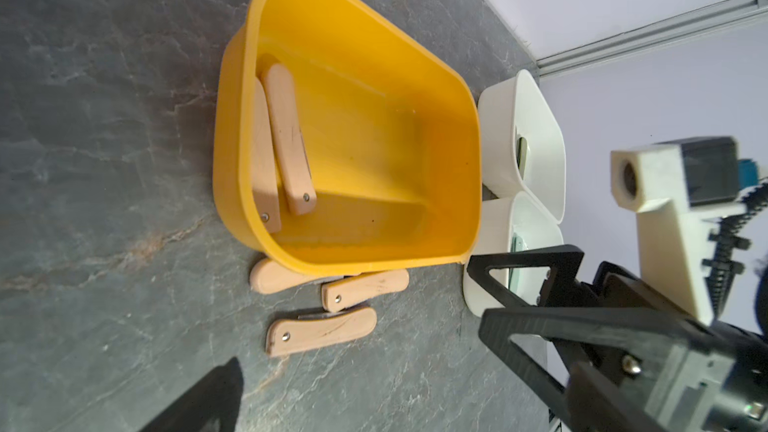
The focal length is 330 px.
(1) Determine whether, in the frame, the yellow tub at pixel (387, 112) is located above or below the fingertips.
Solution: The yellow tub at pixel (387, 112) appears above the fingertips in the frame.
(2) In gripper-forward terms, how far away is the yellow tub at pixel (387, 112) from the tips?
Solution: 27.2 centimetres more.
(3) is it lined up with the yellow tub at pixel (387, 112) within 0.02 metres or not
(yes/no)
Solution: yes
